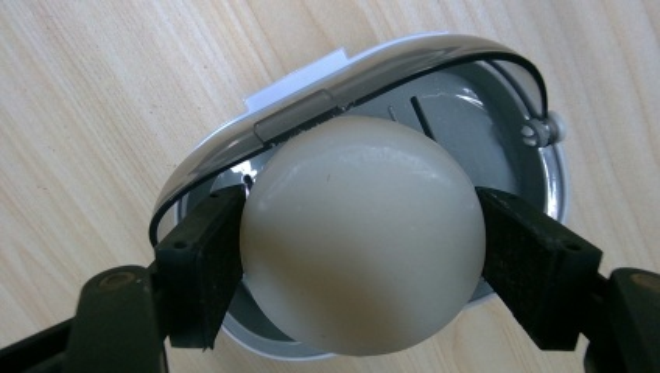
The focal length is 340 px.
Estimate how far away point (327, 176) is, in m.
0.07
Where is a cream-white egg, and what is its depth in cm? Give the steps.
Location: (361, 233)
Opposite edges: (242, 236), (484, 236)
Span in the image = 484 - 242 = 242 px
Actual span ~ 5.8 cm
Distance from the camera = focal length * actual span / span in the image = 340 * 5.8 / 242 = 8.1 cm
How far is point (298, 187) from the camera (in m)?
0.07
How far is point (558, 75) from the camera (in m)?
0.14
